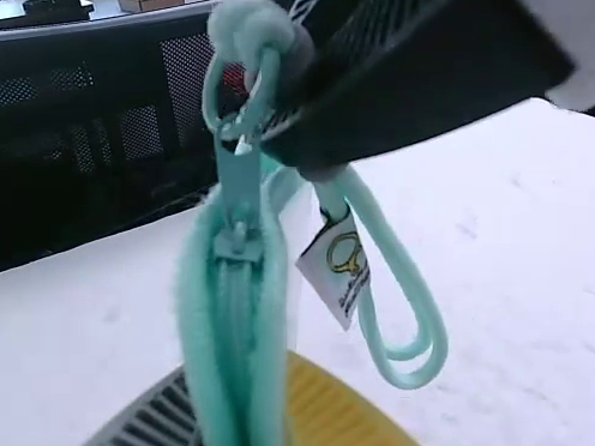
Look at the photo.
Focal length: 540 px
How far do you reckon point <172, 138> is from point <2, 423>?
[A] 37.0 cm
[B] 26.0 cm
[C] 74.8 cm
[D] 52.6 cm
[A] 37.0 cm
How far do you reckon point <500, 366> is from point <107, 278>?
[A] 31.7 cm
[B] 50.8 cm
[A] 31.7 cm
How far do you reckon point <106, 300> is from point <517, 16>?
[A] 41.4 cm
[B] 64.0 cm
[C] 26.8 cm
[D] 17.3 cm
[A] 41.4 cm
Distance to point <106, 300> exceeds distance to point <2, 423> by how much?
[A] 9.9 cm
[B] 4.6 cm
[A] 9.9 cm
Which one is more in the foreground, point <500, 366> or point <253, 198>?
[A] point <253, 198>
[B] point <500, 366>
[A] point <253, 198>
